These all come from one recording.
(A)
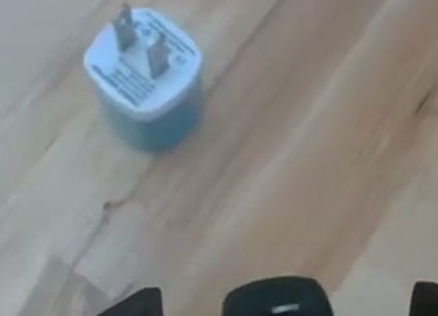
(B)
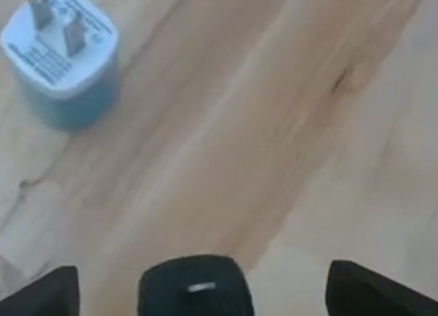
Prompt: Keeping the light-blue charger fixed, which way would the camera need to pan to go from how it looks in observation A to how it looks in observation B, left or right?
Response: right

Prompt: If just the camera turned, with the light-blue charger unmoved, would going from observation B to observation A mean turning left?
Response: yes

